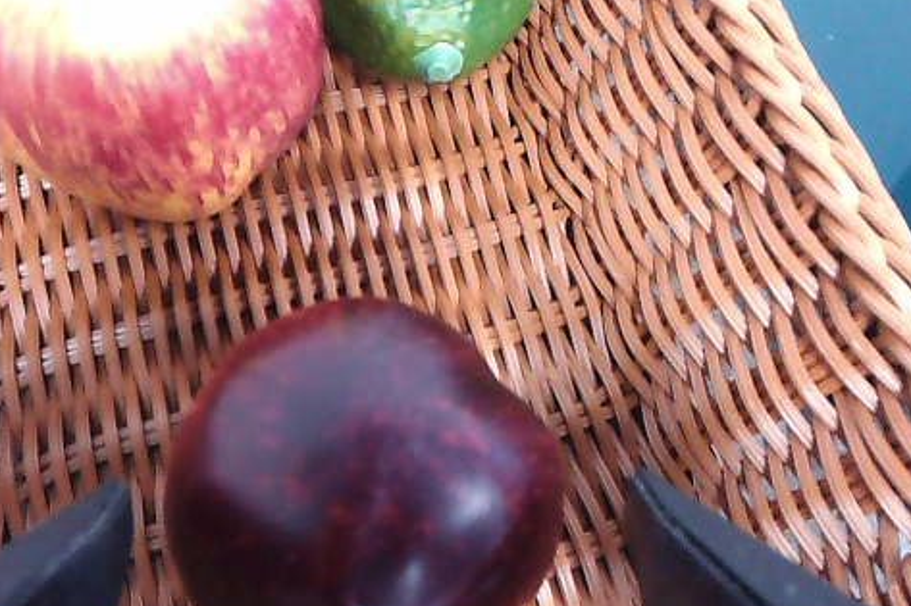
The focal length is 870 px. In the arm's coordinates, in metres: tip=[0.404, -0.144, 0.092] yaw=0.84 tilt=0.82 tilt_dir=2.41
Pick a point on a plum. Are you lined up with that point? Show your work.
Plum: at (364, 505)
Spot straight below the gripper: (389, 499)
Gap right in the picture ≈ -0.003 m
Gap up in the picture ≈ -0.003 m
Picture right, in the arm's axes = (cos(yaw), sin(yaw)) = (cos(0.84), sin(0.84)) = (0.667, 0.745)
Picture up, in the arm's axes = (-sin(yaw), cos(yaw)) = (-0.745, 0.667)
Move = gap right × picture right + gap up × picture up = -0.003 × (0.667, 0.745) + (-0.003) × (-0.745, 0.667) = (0.000, -0.004) m
Target = tip + move = (0.404, -0.144) + (0.000, -0.004) = (0.404, -0.148) m
Length of the move = √(0.000² + (-0.004)²) = 0.004 m
Lined up (within 0.02 m)? 0.004 < 0.02, so yes
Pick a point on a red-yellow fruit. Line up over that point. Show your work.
Red-yellow fruit: at (128, 20)
Spot straight below the gripper: (389, 499)
Gap right in the picture ≈ -0.041 m
Gap up in the picture ≈ 0.074 m
Picture right, in the arm's axes = (cos(yaw), sin(yaw)) = (cos(0.84), sin(0.84)) = (0.667, 0.745)
Picture up, in the arm's axes = (-sin(yaw), cos(yaw)) = (-0.745, 0.667)
Move = gap right × picture right + gap up × picture up = -0.041 × (0.667, 0.745) + 0.074 × (-0.745, 0.667) = (-0.082, 0.019) m
Target = tip + move = (0.404, -0.144) + (-0.082, 0.019) = (0.322, -0.125) m
Length of the move = √((-0.082)² + 0.019²) = 0.084 m
Lined up already (within 0.02 m)? 0.084 ≥ 0.02, so no
